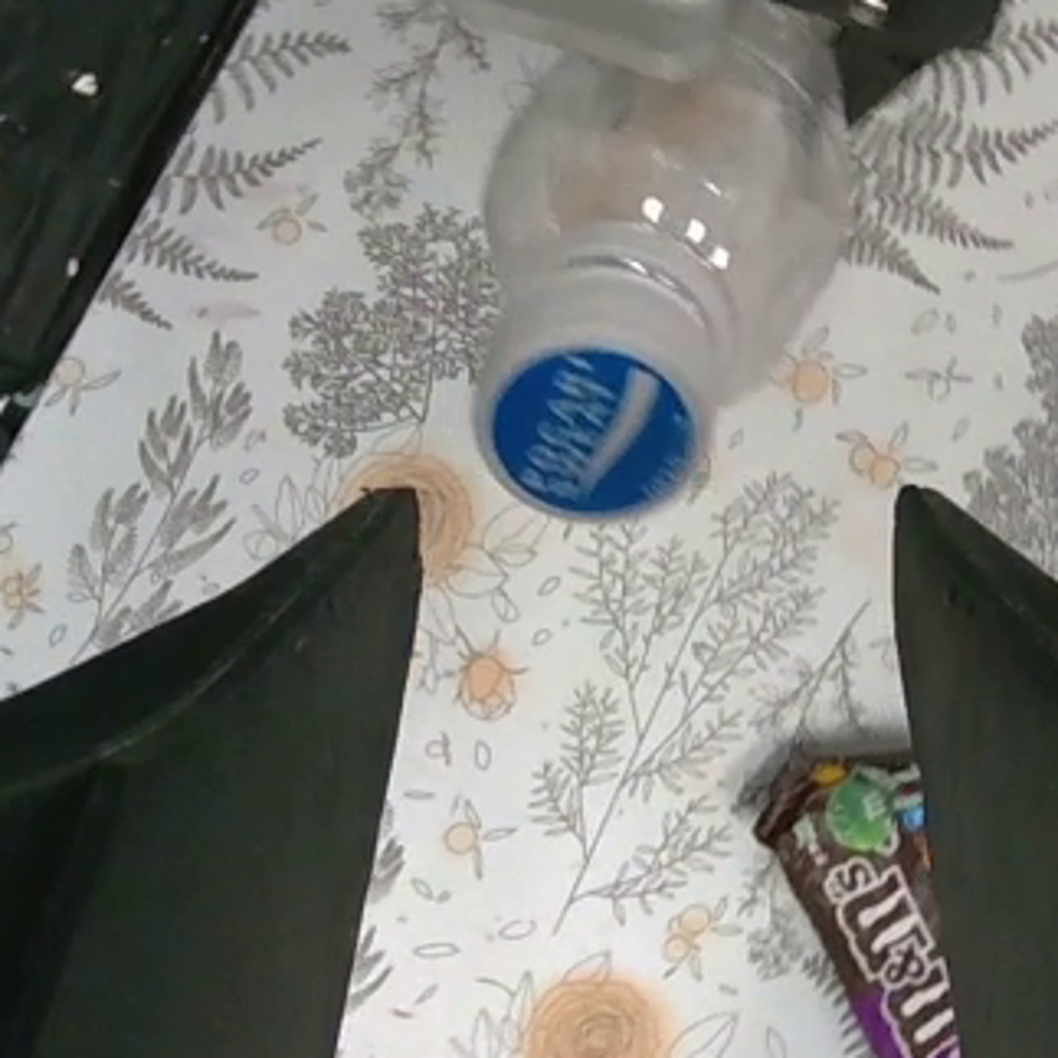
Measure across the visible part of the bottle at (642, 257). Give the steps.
Real span: about 5.5 cm
Edges: (493, 250), (833, 267)
Span in pixels = sqrt((833 - 493)^2 + (267 - 250)^2) = 340 px
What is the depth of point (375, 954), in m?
0.382
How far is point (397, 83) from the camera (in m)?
0.376
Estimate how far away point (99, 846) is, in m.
0.066
